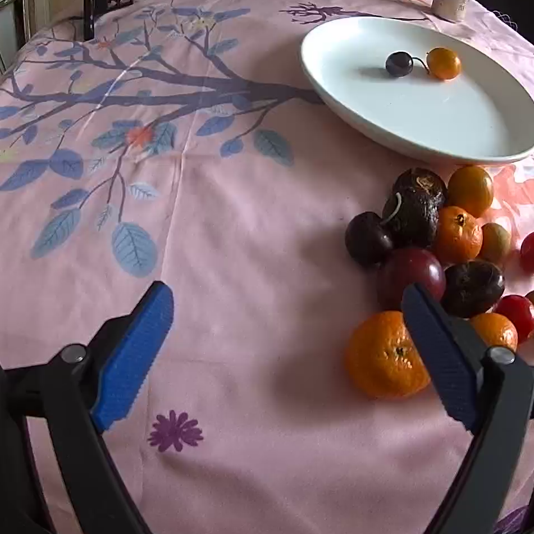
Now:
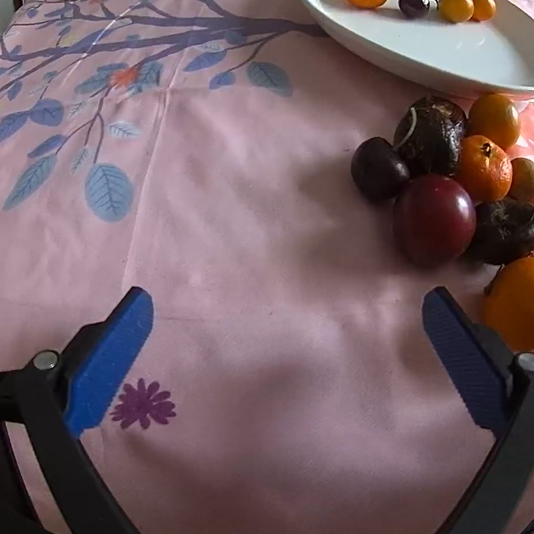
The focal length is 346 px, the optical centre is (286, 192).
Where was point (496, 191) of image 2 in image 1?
[467, 254]
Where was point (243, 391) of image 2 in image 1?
[258, 419]
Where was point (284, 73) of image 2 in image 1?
[286, 143]
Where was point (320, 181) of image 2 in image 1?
[319, 248]
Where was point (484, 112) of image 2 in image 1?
[462, 185]
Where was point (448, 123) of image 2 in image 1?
[429, 198]
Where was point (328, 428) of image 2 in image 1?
[325, 447]
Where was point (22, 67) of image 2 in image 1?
[35, 109]
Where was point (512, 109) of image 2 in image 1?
[487, 179]
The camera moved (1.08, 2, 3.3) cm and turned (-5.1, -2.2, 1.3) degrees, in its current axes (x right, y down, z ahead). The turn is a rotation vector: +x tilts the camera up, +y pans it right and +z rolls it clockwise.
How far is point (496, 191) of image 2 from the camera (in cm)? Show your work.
In image 1: (467, 254)
Lens distortion: too large to triangulate
Depth by eye ~ 15.3 cm
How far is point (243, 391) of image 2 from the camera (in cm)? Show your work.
In image 1: (258, 419)
Lens distortion: too large to triangulate
Depth by eye ~ 11.6 cm
